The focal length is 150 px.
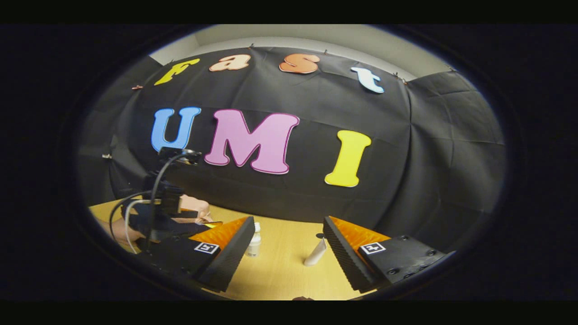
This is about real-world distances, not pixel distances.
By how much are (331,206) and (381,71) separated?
36.35 inches

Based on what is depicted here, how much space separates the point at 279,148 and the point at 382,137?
0.501 metres

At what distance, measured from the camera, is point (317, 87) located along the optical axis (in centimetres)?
53.8

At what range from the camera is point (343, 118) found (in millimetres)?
560

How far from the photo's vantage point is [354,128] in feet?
1.865

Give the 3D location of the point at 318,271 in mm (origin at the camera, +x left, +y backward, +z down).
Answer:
(-92, -341, 391)

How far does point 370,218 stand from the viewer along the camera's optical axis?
2.206 feet

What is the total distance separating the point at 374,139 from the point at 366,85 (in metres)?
0.332

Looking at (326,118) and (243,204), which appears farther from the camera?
(243,204)

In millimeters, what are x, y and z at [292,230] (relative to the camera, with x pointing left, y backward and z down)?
(-13, -594, 331)

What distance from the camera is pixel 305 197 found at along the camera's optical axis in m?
0.622

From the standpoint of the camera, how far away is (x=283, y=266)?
0.360 m

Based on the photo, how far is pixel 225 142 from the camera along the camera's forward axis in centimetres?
55.1

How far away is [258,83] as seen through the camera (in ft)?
1.718

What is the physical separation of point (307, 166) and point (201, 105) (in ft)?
1.949

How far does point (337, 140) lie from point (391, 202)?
542mm

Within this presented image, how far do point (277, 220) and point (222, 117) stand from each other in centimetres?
60.1

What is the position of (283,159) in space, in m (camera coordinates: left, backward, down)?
(0.027, -0.572, -0.033)

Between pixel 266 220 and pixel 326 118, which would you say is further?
pixel 266 220

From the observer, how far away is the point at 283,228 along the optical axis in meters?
0.602
